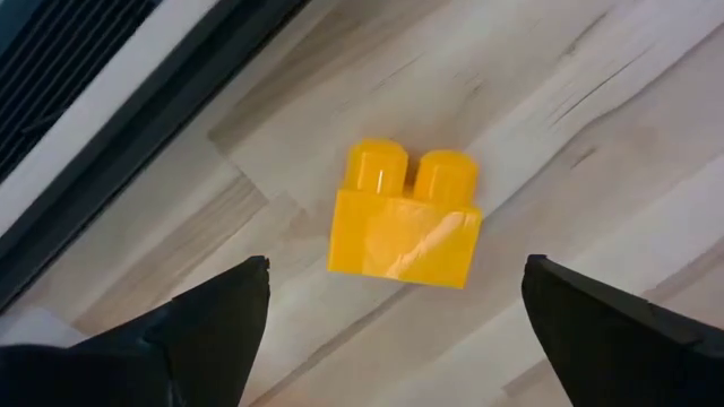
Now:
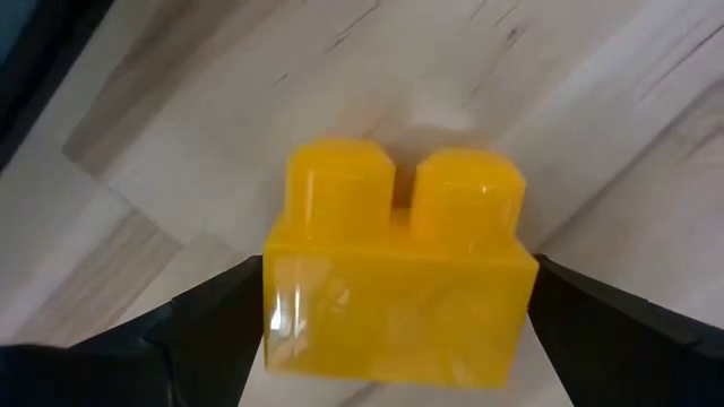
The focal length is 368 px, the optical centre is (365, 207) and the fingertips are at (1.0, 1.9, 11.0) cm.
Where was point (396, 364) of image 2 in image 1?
[403, 269]
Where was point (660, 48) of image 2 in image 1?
[555, 104]
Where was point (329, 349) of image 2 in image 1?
[365, 257]
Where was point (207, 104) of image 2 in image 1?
[300, 115]
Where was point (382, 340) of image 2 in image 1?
[396, 253]
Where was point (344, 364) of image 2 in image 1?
[372, 267]
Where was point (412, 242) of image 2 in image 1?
[415, 198]
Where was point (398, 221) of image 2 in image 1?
[407, 190]
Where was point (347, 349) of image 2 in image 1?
[375, 258]
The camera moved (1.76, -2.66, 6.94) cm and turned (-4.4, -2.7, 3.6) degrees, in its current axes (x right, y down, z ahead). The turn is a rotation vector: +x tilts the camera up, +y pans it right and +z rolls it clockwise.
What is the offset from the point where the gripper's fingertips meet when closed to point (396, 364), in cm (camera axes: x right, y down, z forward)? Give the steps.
In image 1: (403, 269)
Lens distortion: small
With the camera's turn undone = (403, 269) rotated by (4.4, 2.7, -3.6) degrees = (423, 238)
Parallax in y = 238 − 364 = -126 px
Pixels from centre = 238 − 207 = 31 px
Depth = (focal length × move down − pixels from centre × move ahead) ÷ parallax = (368 × (-2.66) − 31 × 6.94) ÷ (-126) = (-978.88 − 215.14) ÷ (-126) = -1194.02 ÷ (-126) = 9.5 cm
Right of the camera = (x − centre x) × depth ÷ focal length = (396 − 365) × 9.5 ÷ 368 = 0.8 cm
Down from the camera = (y − centre y) × depth ÷ focal length = (364 − 207) × 9.5 ÷ 368 = 4.1 cm
Offset = (right, down, depth) − fingertips = (0.8, 4.1, 9.5) − (1.0, 1.9, 11.0) = (-0.2, 2.2, -1.5) cm
Between the fingers? maybe
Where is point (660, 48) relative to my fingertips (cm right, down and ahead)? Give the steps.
In image 1: (555, 104)
Lens distortion: small
With the camera's turn undone = (555, 104) rotated by (4.4, 2.7, -3.6) degrees = (575, 57)
Parallax in x = 575 − 660 = -85 px
Pixels from centre = 575 − 365 = 210 px
Depth = (focal length × move right − pixels from centre × move ahead) ÷ parallax = (368 × 1.76 − 210 × 6.94) ÷ (-85) = (647.68 − 1457.4) ÷ (-85) = -809.72 ÷ (-85) = 9.5 cm
Right of the camera ≈ 7.8 cm
Down from the camera ≈ -4.2 cm
Offset = (right, down, depth) − fingertips = (7.8, -4.2, 9.5) − (1.0, 1.9, 11.0) = (6.8, -6.1, -1.5) cm
Between the fingers? no
